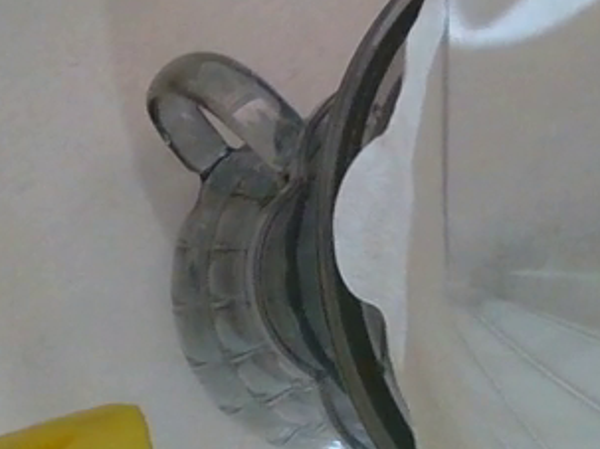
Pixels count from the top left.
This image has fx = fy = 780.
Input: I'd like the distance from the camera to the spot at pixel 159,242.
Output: 10.4 in
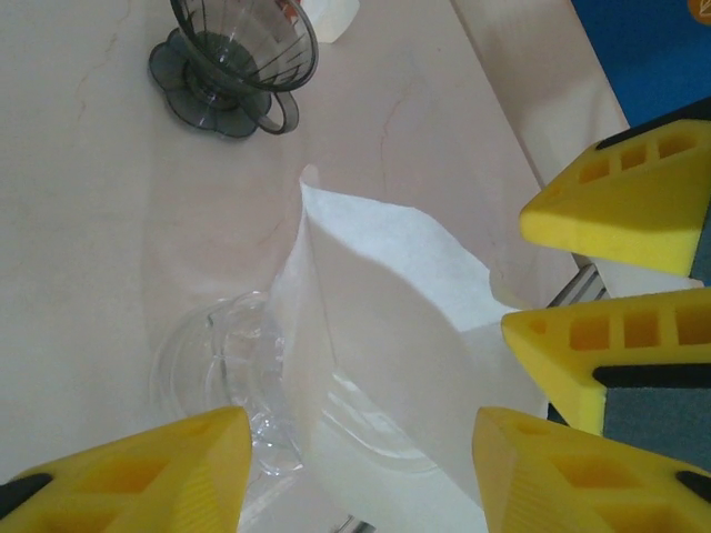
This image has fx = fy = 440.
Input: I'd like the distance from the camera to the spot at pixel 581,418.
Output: 4.3 in
